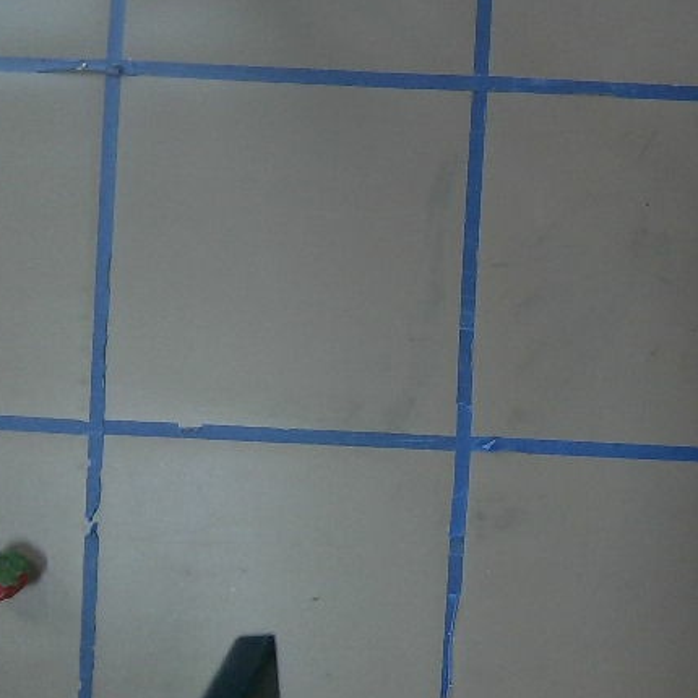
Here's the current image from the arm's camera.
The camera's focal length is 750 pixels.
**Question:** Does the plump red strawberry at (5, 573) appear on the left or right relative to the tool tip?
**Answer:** left

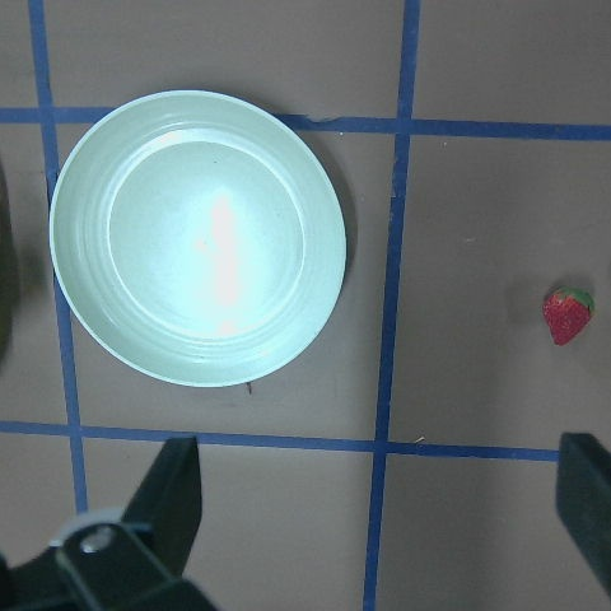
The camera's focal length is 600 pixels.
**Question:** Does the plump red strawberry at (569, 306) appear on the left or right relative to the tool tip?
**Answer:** right

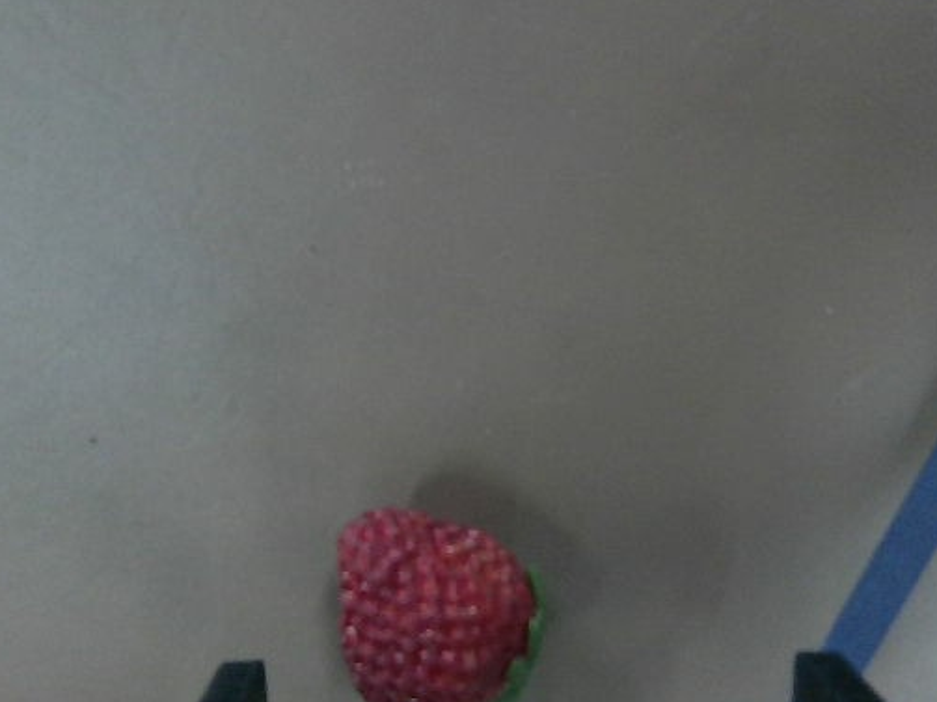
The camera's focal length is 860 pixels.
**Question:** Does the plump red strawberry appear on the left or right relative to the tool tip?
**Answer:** left

